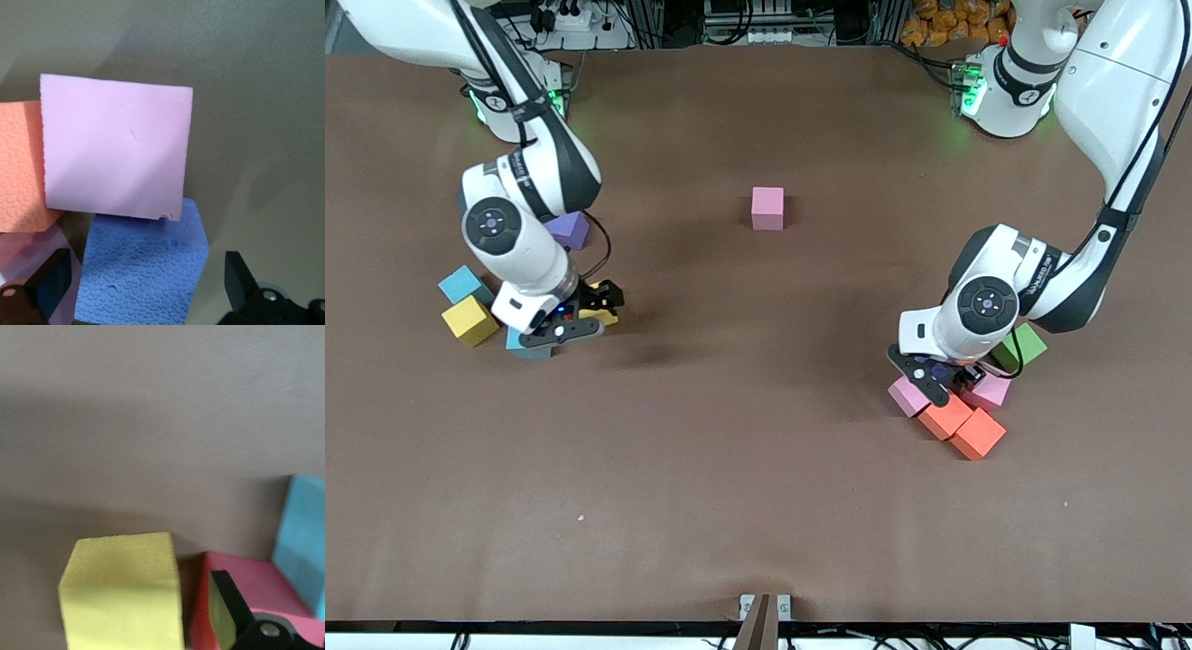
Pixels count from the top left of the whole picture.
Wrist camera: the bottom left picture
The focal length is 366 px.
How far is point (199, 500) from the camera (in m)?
0.227
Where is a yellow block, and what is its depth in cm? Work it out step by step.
Position in the image: (123, 602)
Opposite edges: (60, 608), (180, 599)
Span in the image = sqrt((180 - 60)^2 + (608 - 599)^2) = 120 px
Actual span: about 5.5 cm
Distance from the camera = focal length * actual span / span in the image = 366 * 5.5 / 120 = 16.8 cm
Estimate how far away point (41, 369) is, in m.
0.219
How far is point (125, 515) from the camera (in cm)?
23.0
